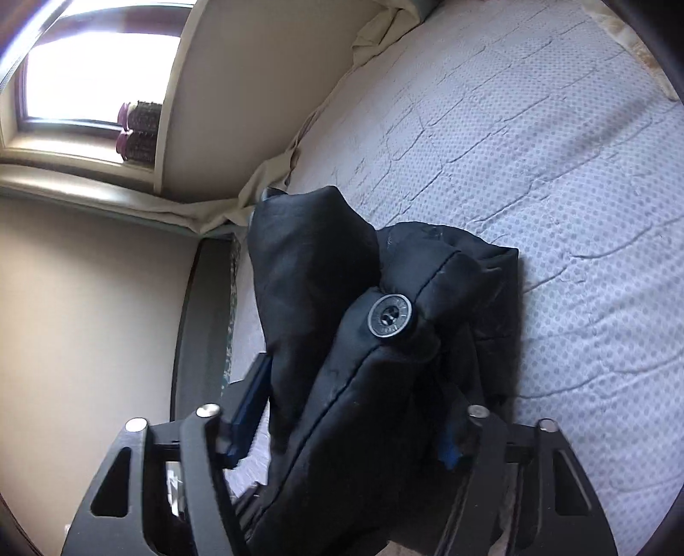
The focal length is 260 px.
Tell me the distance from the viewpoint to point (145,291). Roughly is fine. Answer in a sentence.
In camera coordinates, point (145,291) has a depth of 99 cm.
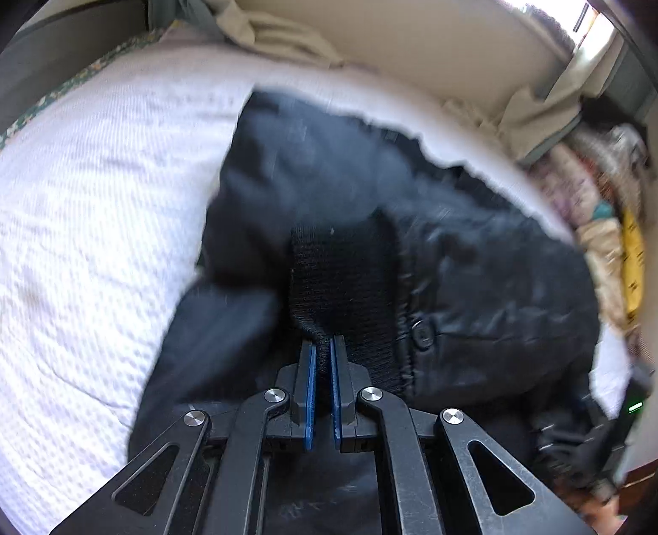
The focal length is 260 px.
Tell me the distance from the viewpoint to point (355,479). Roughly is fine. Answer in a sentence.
In camera coordinates, point (355,479) has a depth of 10 cm.
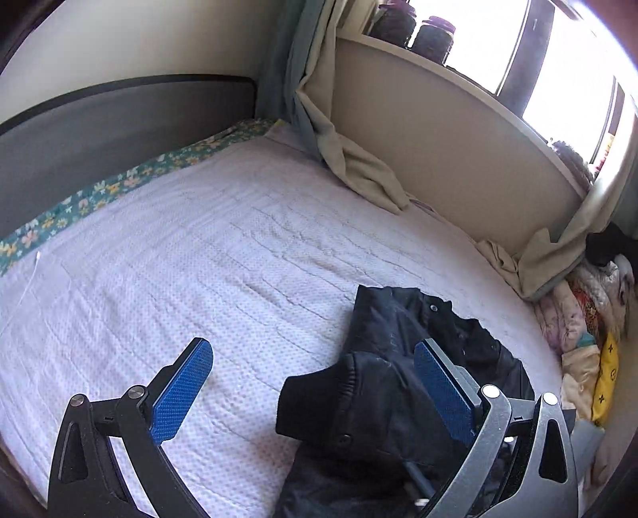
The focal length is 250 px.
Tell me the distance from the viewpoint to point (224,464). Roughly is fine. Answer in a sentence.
In camera coordinates, point (224,464) has a depth of 18 cm.
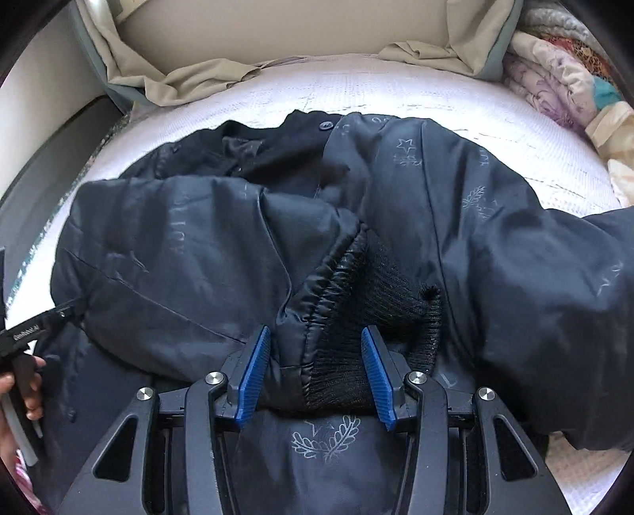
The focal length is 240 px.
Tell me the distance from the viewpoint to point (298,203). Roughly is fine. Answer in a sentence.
In camera coordinates, point (298,203) has a depth of 13 cm.
